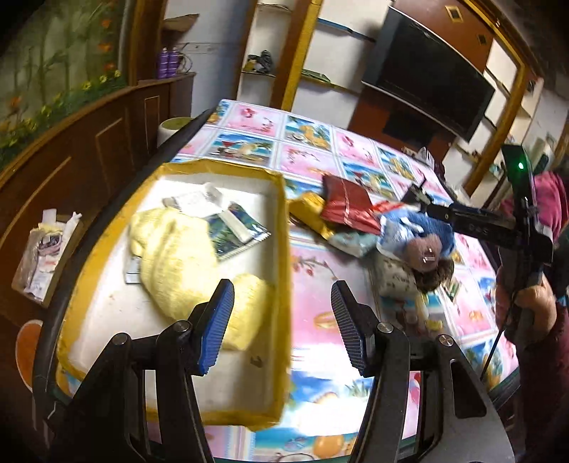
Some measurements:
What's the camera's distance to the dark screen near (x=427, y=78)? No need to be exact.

1.03 metres.

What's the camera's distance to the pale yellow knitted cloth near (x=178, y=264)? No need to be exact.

0.16 metres.

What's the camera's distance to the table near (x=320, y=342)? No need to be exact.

0.19 metres.

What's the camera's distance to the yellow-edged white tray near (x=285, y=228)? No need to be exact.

0.22 metres.

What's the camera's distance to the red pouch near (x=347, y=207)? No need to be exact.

0.28 metres.

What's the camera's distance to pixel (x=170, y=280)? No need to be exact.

0.15 metres.

